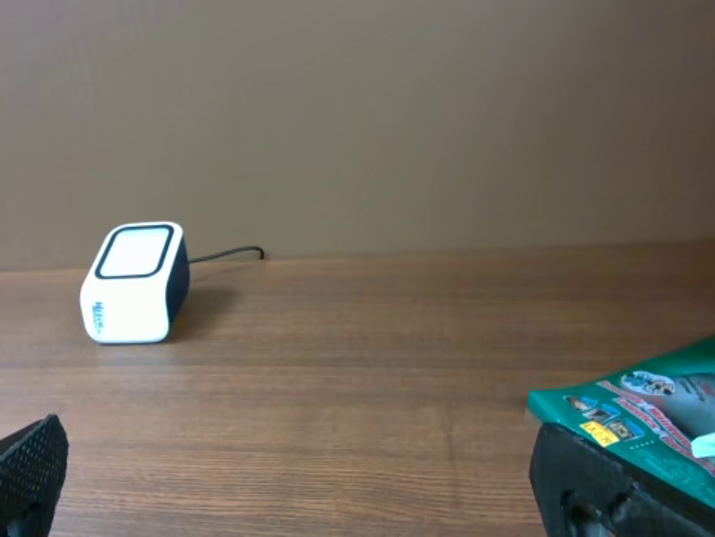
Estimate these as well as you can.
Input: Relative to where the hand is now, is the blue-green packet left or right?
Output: right
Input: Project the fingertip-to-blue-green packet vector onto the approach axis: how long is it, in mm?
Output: 193
